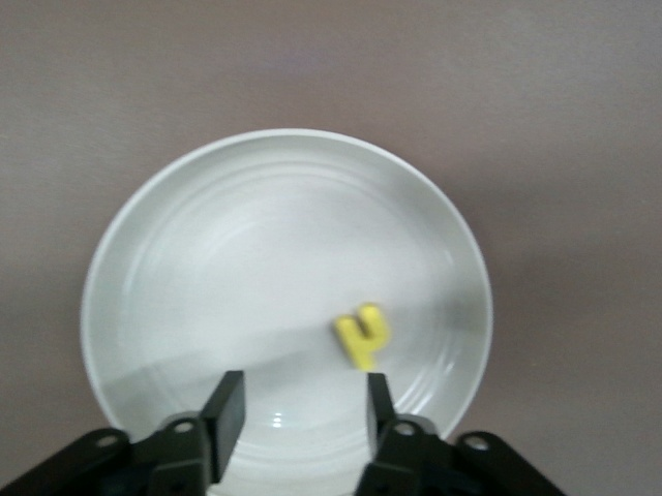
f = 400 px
Operator: Could you estimate how far pixel [534, 260] is from the camera? (in cm)
Robot: It's 22.5 centimeters away.
Operator: Tell me how far into the scene pixel [489, 115] sits, measured from the camera. (in cm)
Robot: Approximately 20.7 centimeters.
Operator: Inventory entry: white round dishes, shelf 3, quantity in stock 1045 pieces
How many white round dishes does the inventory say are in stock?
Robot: The inventory lists 1045 pieces in stock.
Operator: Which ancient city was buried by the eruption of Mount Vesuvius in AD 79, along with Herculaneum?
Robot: Pompeii
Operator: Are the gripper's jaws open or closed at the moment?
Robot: They are open.
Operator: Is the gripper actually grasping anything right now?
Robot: No, it's holding nothing.
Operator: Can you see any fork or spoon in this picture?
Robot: No, there isn't one.
Operator: Judging from the image, how far is pixel [178, 126] from the beige plate @ [155, 259]? (in cm)
Robot: Roughly 6.6 centimeters in a straight line.
Operator: please estimate depth for the beige plate @ [155, 259]
(in cm)
Robot: It's 19.5 centimeters away.
